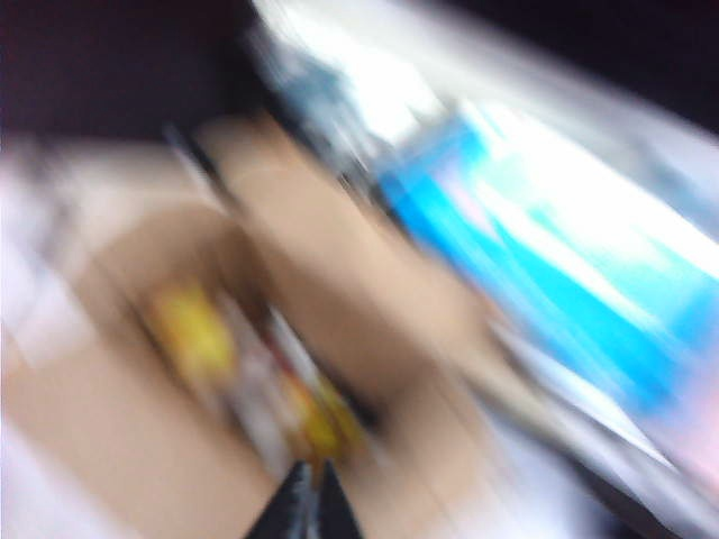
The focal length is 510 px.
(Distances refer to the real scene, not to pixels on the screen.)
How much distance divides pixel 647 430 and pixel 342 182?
0.237 metres

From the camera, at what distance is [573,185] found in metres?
0.345

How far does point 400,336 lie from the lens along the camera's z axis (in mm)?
278

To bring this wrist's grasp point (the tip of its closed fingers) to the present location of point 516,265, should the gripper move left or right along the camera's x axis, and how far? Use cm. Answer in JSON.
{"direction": "right", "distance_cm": 10.1}

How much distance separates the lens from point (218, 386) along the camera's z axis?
1.067 ft

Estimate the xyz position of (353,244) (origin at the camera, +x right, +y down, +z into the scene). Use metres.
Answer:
(-0.008, -0.014, 0.307)

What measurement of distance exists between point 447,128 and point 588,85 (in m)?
0.146

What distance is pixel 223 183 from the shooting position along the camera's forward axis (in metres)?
0.325

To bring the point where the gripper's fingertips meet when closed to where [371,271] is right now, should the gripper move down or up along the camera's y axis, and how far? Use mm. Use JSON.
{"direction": "up", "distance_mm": 35}

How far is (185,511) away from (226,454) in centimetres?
2.9

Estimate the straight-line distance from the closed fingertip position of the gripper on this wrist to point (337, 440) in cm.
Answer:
23.7

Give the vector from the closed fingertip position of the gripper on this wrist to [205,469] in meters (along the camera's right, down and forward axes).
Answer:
(-0.067, 0.058, 0.146)

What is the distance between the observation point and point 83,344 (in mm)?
264

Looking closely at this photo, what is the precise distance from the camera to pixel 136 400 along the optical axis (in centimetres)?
25.2

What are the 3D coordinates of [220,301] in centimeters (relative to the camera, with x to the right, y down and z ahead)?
(-10.3, 2.4, 36.2)

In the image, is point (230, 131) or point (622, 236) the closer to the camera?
point (622, 236)

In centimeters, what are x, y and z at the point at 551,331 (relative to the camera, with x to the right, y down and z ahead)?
(11.4, 3.9, 31.6)

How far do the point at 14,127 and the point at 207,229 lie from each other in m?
0.228

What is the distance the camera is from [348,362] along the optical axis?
33.0 cm

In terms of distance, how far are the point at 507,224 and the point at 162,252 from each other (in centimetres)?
22.1

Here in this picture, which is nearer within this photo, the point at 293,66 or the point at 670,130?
the point at 670,130

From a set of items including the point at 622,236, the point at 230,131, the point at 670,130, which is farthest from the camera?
the point at 230,131

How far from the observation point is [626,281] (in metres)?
0.309

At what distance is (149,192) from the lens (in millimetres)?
311

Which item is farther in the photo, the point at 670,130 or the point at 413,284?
the point at 670,130

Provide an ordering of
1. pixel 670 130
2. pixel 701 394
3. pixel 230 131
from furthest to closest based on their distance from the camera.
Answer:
pixel 230 131 > pixel 670 130 > pixel 701 394

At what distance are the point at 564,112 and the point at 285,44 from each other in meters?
0.268
